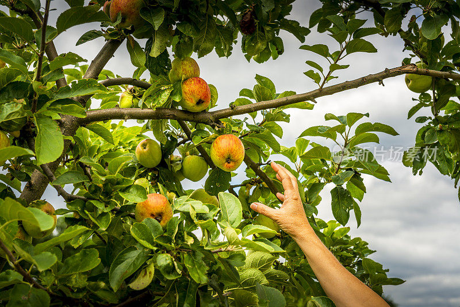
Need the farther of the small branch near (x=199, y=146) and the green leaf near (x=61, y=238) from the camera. The small branch is the farther one.
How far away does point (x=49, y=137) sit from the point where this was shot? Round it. I'd estimate 0.79 metres.
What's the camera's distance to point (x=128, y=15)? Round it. The camera is 1.01 metres from point (x=128, y=15).
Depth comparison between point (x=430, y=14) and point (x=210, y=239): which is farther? Point (x=430, y=14), by depth.
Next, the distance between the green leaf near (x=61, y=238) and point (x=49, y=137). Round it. My estimate is 0.18 metres.
